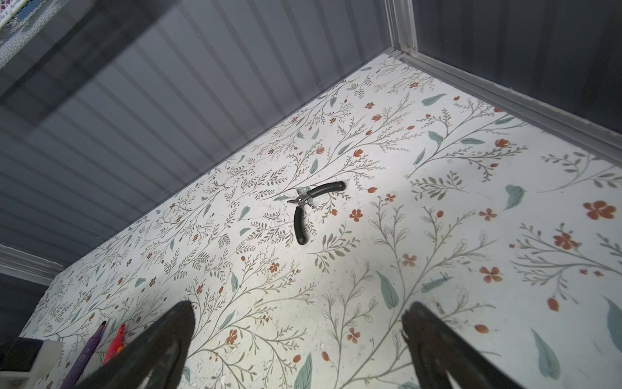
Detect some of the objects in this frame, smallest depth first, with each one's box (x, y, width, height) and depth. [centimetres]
- black pliers: [288, 181, 58, 64], 33.2 cm
- red marker: [103, 323, 22, 41], 35.1 cm
- purple marker: [60, 321, 46, 68], 36.3 cm

